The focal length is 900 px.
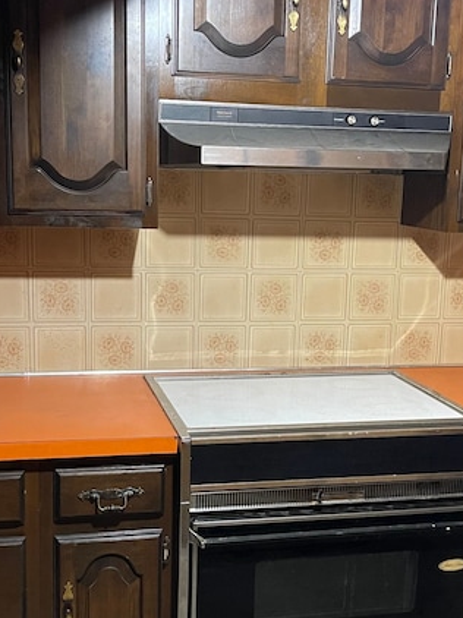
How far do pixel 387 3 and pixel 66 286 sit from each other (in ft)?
3.74

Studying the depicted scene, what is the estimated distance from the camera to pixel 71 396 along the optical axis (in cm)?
234

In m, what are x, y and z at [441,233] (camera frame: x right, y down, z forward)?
(0.65, -0.23, 2.78)

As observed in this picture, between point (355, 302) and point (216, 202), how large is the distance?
1.74 feet

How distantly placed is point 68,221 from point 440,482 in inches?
44.3

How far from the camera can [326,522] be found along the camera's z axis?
83.6 inches

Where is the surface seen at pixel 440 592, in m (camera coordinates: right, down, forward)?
(0.53, 0.72, 2.23)

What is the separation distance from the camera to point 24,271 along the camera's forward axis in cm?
251

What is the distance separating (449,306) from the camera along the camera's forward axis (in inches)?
110

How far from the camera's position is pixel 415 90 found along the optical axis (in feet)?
7.81

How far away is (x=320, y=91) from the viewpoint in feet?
7.64

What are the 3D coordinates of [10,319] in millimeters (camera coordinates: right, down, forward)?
(-614, 33, 2515)

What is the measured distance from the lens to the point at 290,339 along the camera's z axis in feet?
8.88

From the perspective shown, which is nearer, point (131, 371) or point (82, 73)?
point (82, 73)

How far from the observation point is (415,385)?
257 cm

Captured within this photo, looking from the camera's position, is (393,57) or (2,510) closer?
(2,510)

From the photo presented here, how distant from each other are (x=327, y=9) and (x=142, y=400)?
110cm

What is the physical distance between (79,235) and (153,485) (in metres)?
0.81

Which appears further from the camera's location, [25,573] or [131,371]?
[131,371]

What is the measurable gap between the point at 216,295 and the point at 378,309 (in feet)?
1.70

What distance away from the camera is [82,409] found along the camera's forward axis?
2222 millimetres
